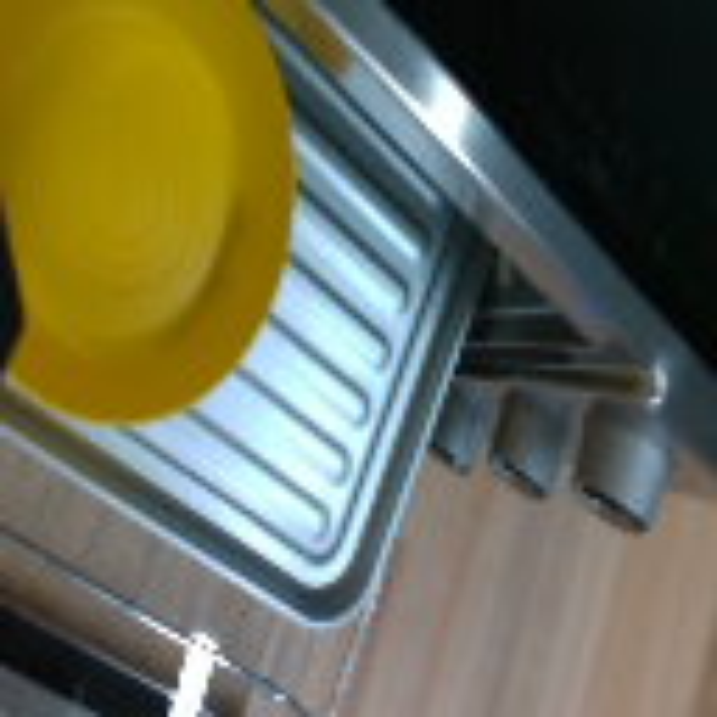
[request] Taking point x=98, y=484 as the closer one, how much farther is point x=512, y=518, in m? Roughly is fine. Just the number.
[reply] 0.18
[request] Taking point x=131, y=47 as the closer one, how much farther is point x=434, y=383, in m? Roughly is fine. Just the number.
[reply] 0.04
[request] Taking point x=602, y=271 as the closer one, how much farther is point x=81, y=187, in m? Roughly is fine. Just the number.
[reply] 0.04
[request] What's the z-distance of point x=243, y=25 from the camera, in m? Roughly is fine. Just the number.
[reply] 0.26
